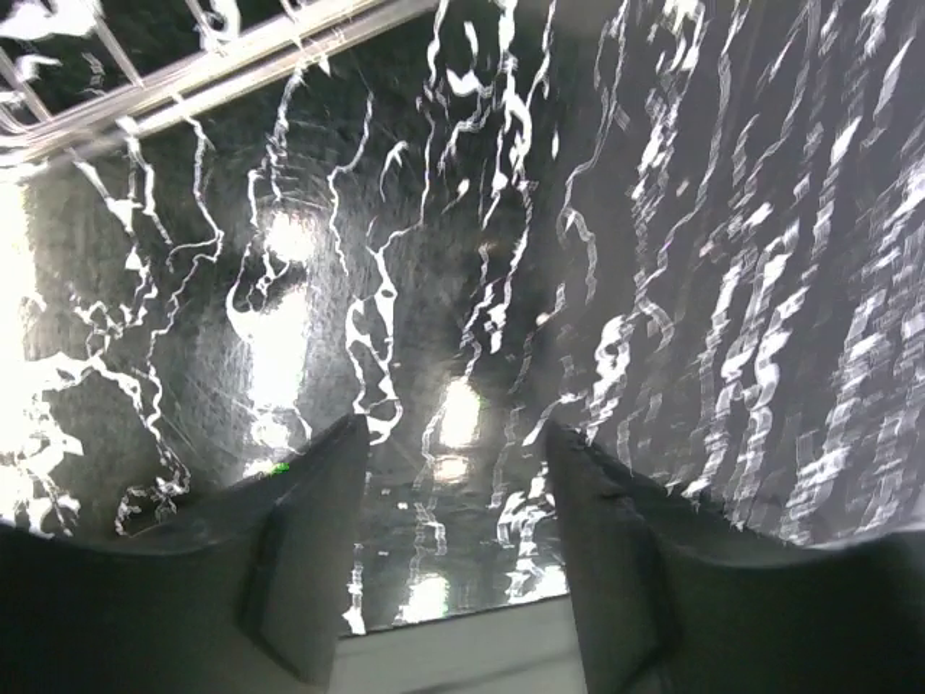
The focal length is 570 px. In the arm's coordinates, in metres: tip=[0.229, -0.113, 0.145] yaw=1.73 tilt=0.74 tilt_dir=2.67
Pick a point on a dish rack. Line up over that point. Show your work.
Dish rack: pixel (236, 64)
Going straight down, the gripper lands at: (321, 318)
Offset right in the image: about -0.027 m
Offset up in the image: about 0.107 m
Image right, in the arm's axes = (cos(yaw), sin(yaw)) = (cos(1.73), sin(1.73)) = (-0.159, 0.987)
Image up, in the arm's axes = (-sin(yaw), cos(yaw)) = (-0.987, -0.159)
Move = offset right * image right + offset up * image up = -0.027 * (-0.159, 0.987) + 0.107 * (-0.987, -0.159) = (-0.101, -0.044) m
Goal = tip + move = (0.229, -0.113) + (-0.101, -0.044) = (0.128, -0.157) m
Distance to move = sqrt((-0.101)^2 + (-0.044)^2) = 0.110 m
Lined up before the move (within 0.02 m)? 0.110 >= 0.02, so no
